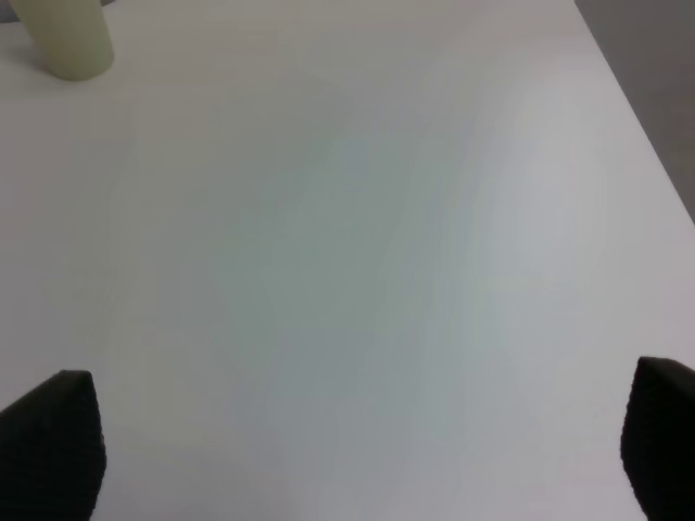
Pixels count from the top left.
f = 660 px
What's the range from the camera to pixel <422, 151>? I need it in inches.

19.1 inches.

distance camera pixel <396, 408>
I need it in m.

0.357 meters.

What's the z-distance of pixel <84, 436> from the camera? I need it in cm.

11.1 centimeters.

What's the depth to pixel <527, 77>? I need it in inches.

21.3 inches.

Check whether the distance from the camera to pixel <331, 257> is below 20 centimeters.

Nope.

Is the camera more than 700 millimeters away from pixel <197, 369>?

Nope.

